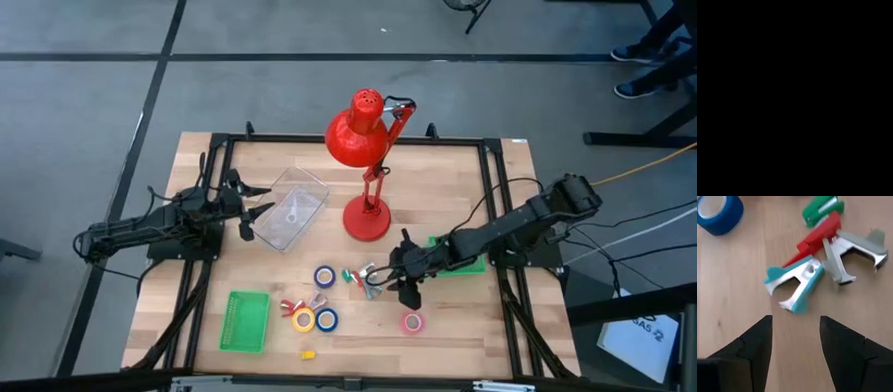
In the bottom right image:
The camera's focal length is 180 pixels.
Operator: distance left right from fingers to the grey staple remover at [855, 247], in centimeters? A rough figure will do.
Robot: Right: 5 cm
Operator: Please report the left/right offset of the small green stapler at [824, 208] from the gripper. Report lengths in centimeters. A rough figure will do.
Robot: Right: 3 cm
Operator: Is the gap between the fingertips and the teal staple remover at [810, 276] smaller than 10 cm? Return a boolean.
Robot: True
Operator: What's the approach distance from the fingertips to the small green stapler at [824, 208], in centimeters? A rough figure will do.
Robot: 9 cm
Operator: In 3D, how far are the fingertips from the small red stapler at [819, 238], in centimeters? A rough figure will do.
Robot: 9 cm
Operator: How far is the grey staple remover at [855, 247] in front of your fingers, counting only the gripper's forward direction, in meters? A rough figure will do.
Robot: 0.05 m
